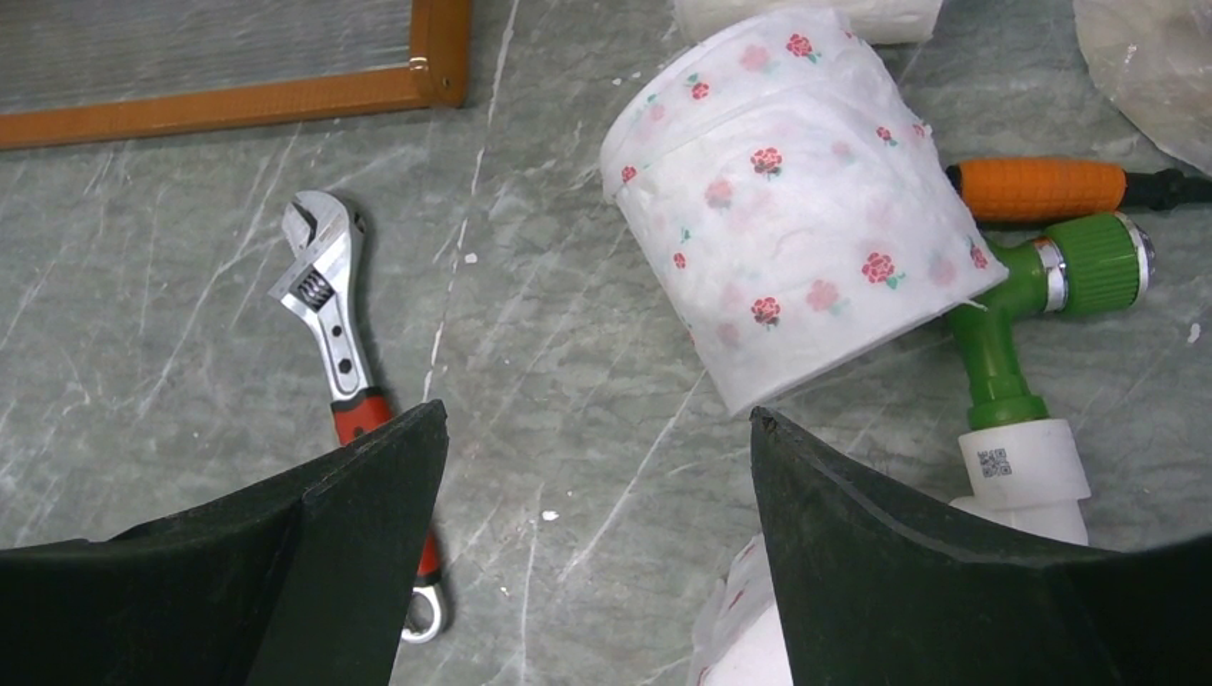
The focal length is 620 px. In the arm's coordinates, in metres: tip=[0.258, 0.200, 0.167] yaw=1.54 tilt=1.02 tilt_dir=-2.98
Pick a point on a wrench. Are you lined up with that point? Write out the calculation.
Wrench: at (322, 225)
Where the gripper would land, going straight down: (700, 416)
Offset right in the picture ≈ -0.208 m
Offset up in the picture ≈ 0.106 m
Picture right, in the arm's axes = (cos(yaw), sin(yaw)) = (cos(1.54), sin(1.54)) = (0.031, 1.000)
Picture up, in the arm's axes = (-sin(yaw), cos(yaw)) = (-1.000, 0.031)
Move = offset right · picture right + offset up · picture up = -0.208 · (0.031, 1.000) + 0.106 · (-1.000, 0.031) = (-0.112, -0.205) m
Target = tip + move = (0.258, 0.200) + (-0.112, -0.205) = (0.146, -0.005) m
Length of the move = √((-0.112)² + (-0.205)²) = 0.234 m
Lined up (within 0.02 m)? 0.234 ≥ 0.02, so no
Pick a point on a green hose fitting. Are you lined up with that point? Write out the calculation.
Green hose fitting: at (1084, 267)
Where the gripper would land, going straight down: (700, 416)
Offset right in the picture ≈ 0.152 m
Offset up in the picture ≈ 0.056 m
Picture right, in the arm's axes = (cos(yaw), sin(yaw)) = (cos(1.54), sin(1.54)) = (0.031, 1.000)
Picture up, in the arm's axes = (-sin(yaw), cos(yaw)) = (-1.000, 0.031)
Move = offset right · picture right + offset up · picture up = 0.152 · (0.031, 1.000) + 0.056 · (-1.000, 0.031) = (-0.051, 0.154) m
Target = tip + move = (0.258, 0.200) + (-0.051, 0.154) = (0.207, 0.354) m
Length of the move = √((-0.051)² + 0.154²) = 0.162 m
Lined up (within 0.02 m)? 0.162 ≥ 0.02, so no
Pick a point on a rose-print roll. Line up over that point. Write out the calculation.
Rose-print roll: at (776, 185)
Where the gripper would land, going straight down: (700, 416)
Offset right in the picture ≈ 0.042 m
Offset up in the picture ≈ 0.072 m
Picture right, in the arm's axes = (cos(yaw), sin(yaw)) = (cos(1.54), sin(1.54)) = (0.031, 1.000)
Picture up, in the arm's axes = (-sin(yaw), cos(yaw)) = (-1.000, 0.031)
Move = offset right · picture right + offset up · picture up = 0.042 · (0.031, 1.000) + 0.072 · (-1.000, 0.031) = (-0.071, 0.044) m
Target = tip + move = (0.258, 0.200) + (-0.071, 0.044) = (0.187, 0.244) m
Length of the move = √((-0.071)² + 0.044²) = 0.084 m
Lined up already (within 0.02 m)? 0.084 ≥ 0.02, so no
